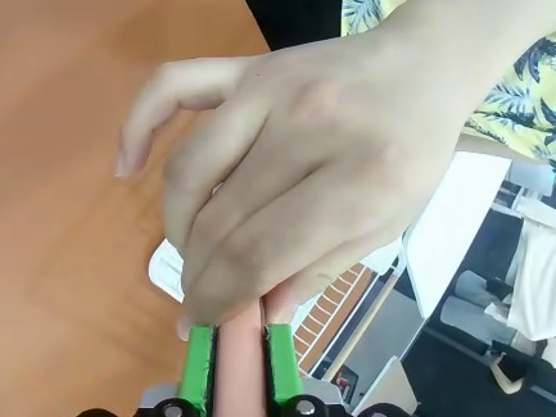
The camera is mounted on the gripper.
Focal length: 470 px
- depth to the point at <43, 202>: 42.8 centimeters
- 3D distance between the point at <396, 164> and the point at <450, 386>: 475.2 centimeters
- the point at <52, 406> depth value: 51.5 centimeters
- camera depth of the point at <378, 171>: 15.9 centimeters
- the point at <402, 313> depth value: 413.8 centimeters
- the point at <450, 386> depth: 422.4 centimeters
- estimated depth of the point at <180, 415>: 9.6 centimeters
